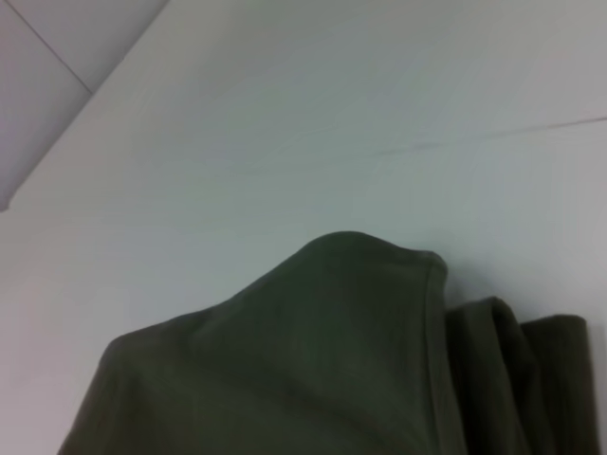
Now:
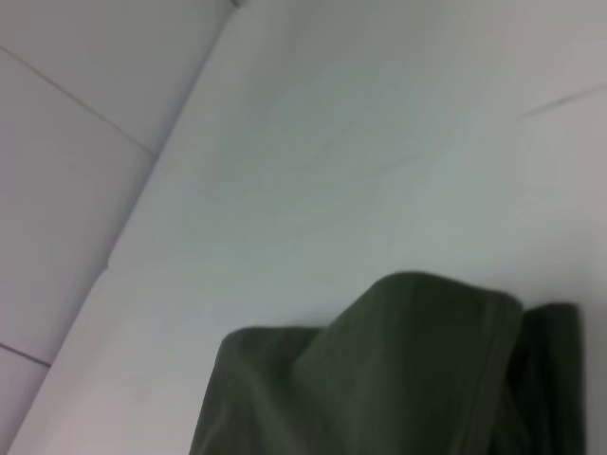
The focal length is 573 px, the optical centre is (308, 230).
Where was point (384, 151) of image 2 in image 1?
[387, 136]
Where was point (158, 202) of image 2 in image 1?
[87, 144]
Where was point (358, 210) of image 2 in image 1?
[346, 198]
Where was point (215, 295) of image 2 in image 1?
[144, 264]
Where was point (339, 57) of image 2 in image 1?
[337, 26]
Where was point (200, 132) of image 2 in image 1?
[152, 77]
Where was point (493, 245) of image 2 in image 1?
[532, 271]
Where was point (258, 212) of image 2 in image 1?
[214, 178]
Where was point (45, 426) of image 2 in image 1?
out of view
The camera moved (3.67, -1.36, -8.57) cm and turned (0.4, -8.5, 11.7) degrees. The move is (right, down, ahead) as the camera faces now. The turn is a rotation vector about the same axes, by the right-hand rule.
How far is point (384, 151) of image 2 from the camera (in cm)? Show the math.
In image 1: (387, 136)
Lens distortion: small
Corrected for the turn = (387, 136) rotated by (-0.4, 8.5, -11.7) degrees = (454, 114)
Shift in x = 454 - 384 = 70 px
Pixels from centre = 454 - 308 = 146 px
Depth = (focal length * move right - pixels from centre * move ahead) / shift = (573 * 3.67 - 146 * (-8.57)) / 70 = (2102.91 - (-1251.22)) / 70 = 3354.13 / 70 = 47.9 cm
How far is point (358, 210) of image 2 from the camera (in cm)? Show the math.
In image 1: (346, 198)
Lens distortion: small
Corrected for the turn = (346, 198) rotated by (-0.4, 8.5, -11.7) degrees = (425, 185)
Shift in x = 425 - 358 = 67 px
Pixels from centre = 425 - 308 = 117 px
Depth = (focal length * move right - pixels from centre * move ahead) / shift = (573 * 3.67 - 117 * (-8.57)) / 67 = (2102.91 - (-1002.69)) / 67 = 3105.6 / 67 = 46.4 cm
